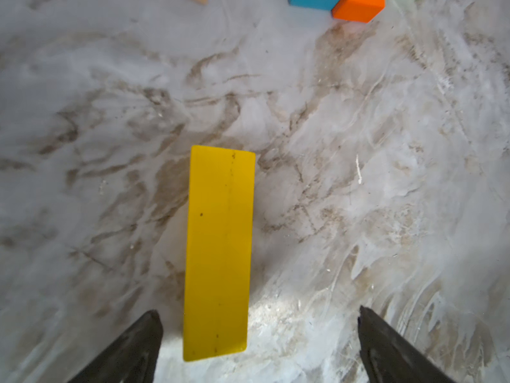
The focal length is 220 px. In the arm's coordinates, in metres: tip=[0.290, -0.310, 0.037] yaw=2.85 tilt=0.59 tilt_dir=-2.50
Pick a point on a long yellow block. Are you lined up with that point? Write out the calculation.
Long yellow block: at (217, 250)
Spot straight below the gripper: (251, 310)
Gap right in the image ≈ -0.017 m
Gap up in the image ≈ 0.027 m
Image right, in the arm's axes = (cos(yaw), sin(yaw)) = (cos(2.85), sin(2.85)) = (-0.958, 0.287)
Image up, in the arm's axes = (-sin(yaw), cos(yaw)) = (-0.287, -0.958)
Move = gap right * image right + gap up * image up = -0.017 * (-0.958, 0.287) + 0.027 * (-0.287, -0.958) = (0.009, -0.031) m
Target = tip + move = (0.290, -0.310) + (0.009, -0.031) = (0.299, -0.341) m
Distance to move = sqrt(0.009^2 + (-0.031)^2) = 0.032 m
Lined up (within 0.02 m)? 0.032 >= 0.02, so no
